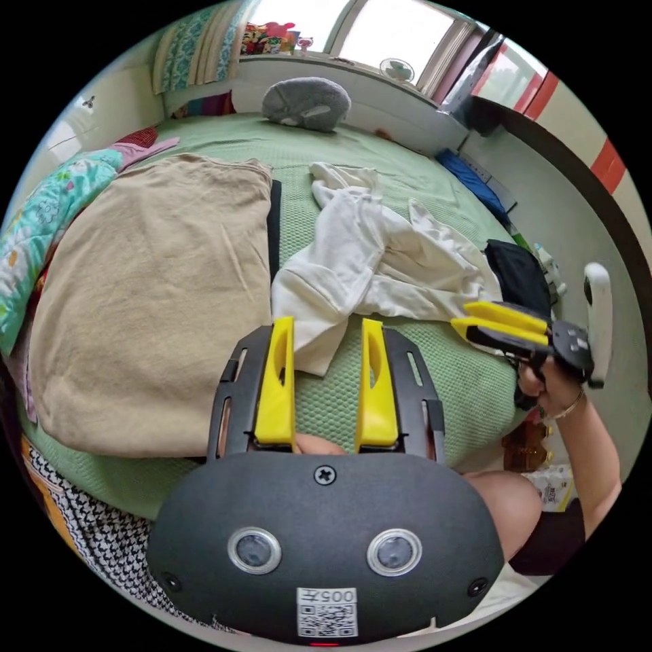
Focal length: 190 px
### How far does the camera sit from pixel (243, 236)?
7.7 inches.

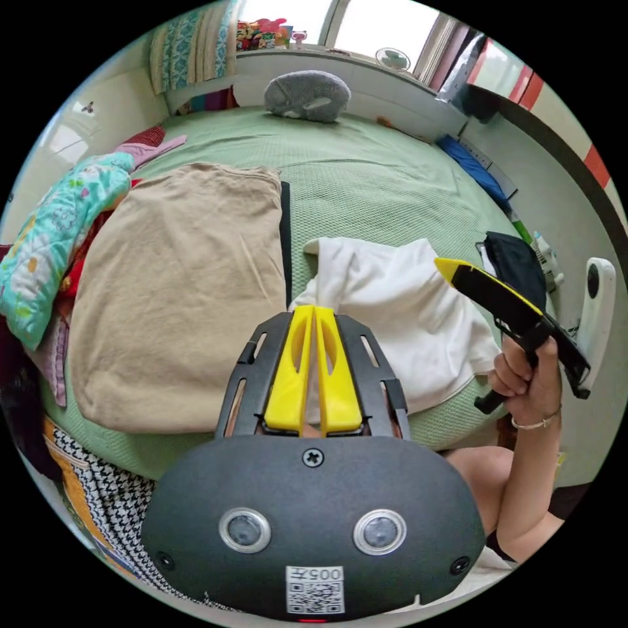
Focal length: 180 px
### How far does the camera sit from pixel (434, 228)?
17.5 inches.

